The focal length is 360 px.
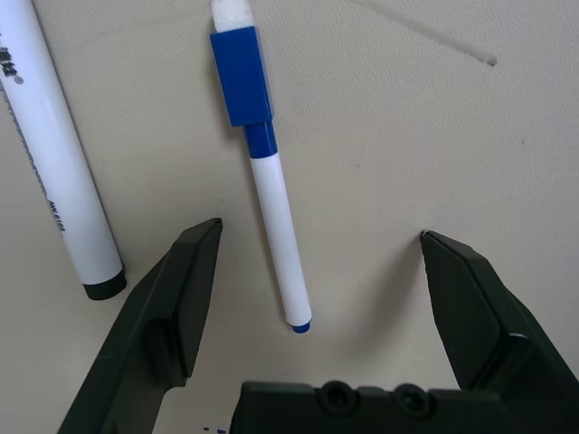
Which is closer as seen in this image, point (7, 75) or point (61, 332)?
point (7, 75)

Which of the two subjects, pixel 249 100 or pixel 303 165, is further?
pixel 303 165

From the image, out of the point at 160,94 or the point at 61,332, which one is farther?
the point at 61,332

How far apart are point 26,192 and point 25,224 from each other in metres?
0.013

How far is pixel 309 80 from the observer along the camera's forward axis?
107mm

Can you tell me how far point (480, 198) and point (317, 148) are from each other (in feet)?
0.202

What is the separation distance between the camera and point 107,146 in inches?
4.49

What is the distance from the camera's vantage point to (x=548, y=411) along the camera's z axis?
6.8 centimetres

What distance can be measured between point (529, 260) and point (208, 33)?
0.142 meters

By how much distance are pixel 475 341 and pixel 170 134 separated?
105mm

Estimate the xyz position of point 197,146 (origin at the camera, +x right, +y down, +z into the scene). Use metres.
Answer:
(-0.030, -0.024, 0.115)

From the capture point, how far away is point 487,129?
4.53 inches

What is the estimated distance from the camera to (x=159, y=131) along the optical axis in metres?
0.113

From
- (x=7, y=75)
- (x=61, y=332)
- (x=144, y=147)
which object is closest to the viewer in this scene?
(x=7, y=75)

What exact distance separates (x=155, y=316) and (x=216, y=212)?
53 millimetres

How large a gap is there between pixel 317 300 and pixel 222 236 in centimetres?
4.7

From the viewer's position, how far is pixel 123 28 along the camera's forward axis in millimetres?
100

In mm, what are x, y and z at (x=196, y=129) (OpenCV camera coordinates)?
(-30, -29, 113)

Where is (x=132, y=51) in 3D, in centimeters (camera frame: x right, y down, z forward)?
(-4.6, -4.9, 10.2)

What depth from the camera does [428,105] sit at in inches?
4.38

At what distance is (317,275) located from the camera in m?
0.138

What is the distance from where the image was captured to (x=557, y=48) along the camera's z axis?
0.105 metres

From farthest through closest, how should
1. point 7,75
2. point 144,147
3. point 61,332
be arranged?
point 61,332
point 144,147
point 7,75
